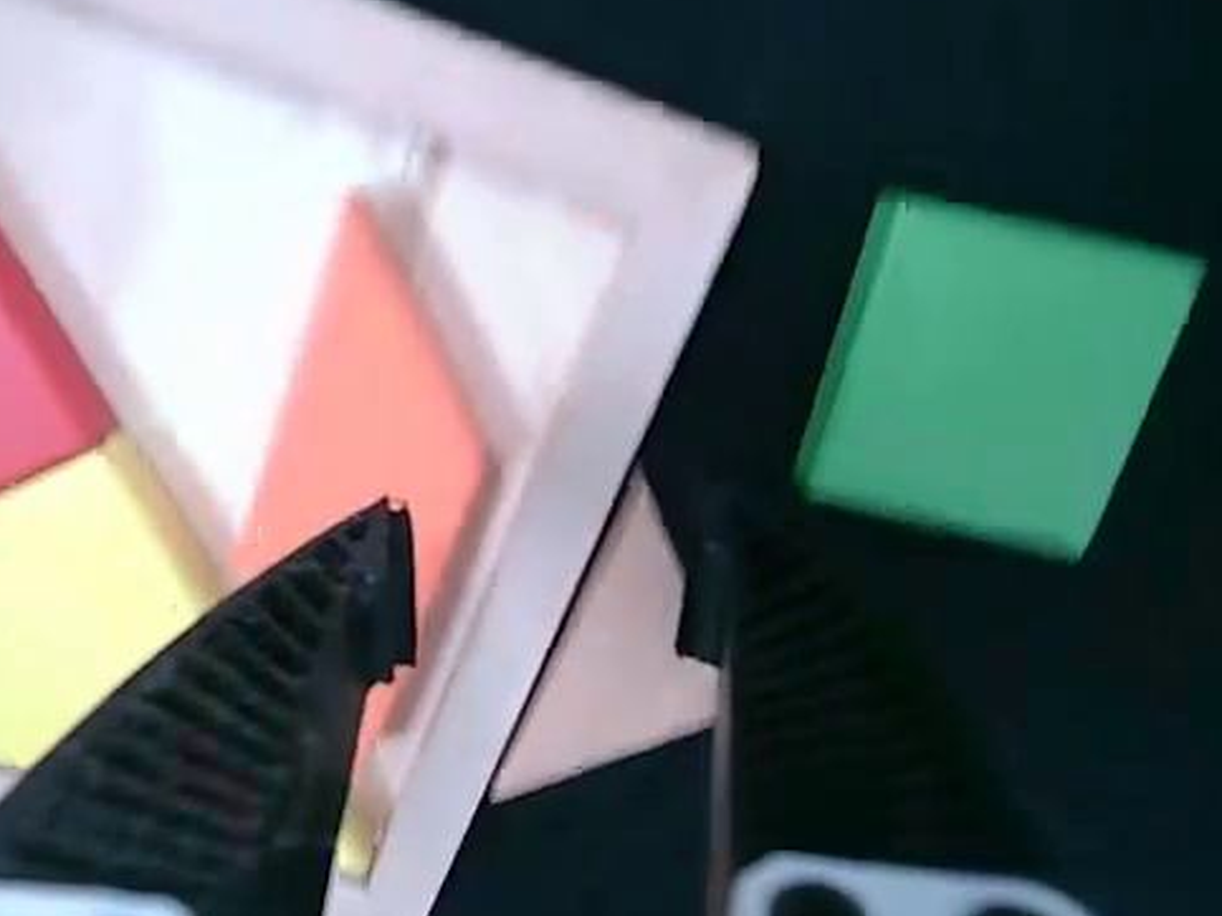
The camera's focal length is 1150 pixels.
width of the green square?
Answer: approx. 1.4 inches
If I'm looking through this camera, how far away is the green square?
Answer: approx. 5.3 inches
